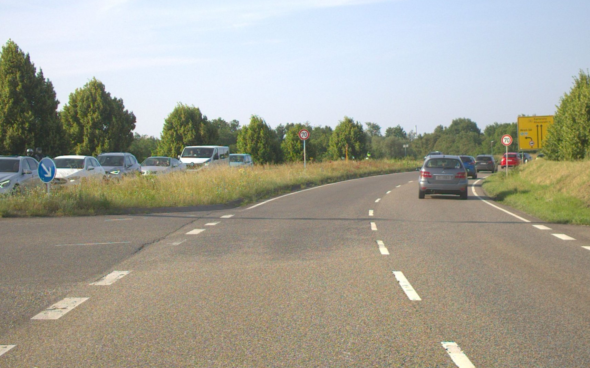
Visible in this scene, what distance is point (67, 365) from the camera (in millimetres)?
8540

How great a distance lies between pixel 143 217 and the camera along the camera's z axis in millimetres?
27416

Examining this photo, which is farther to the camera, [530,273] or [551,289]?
[530,273]

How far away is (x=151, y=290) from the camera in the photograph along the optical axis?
13.2 meters

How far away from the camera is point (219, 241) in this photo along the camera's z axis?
20574mm

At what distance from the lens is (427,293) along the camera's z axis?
13.2m

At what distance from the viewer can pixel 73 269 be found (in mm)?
15501

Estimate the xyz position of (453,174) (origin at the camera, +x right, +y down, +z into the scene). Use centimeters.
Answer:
(557, -34, 4157)

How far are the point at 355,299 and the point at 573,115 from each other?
65.7 meters

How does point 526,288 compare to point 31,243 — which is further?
point 31,243

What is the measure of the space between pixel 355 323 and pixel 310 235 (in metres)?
11.9

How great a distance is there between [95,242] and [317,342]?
11.1m

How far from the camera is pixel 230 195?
34147 mm

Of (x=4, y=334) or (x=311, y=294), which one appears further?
(x=311, y=294)

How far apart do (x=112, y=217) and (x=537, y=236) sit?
32.2 ft

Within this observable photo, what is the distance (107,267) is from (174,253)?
2.53 m

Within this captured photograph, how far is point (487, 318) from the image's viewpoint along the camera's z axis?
11265mm

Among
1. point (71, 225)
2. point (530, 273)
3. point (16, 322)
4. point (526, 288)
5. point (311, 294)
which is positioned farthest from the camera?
point (71, 225)

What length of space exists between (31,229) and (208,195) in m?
10.1

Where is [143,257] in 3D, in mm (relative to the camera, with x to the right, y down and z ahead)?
(-2226, 1071, 17436)

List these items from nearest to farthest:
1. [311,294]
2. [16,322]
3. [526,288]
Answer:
[16,322] → [311,294] → [526,288]

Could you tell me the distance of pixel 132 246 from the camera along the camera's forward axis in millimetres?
19671

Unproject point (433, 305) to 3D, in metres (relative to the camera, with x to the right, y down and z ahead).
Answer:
(1.42, 1.23, 12.06)
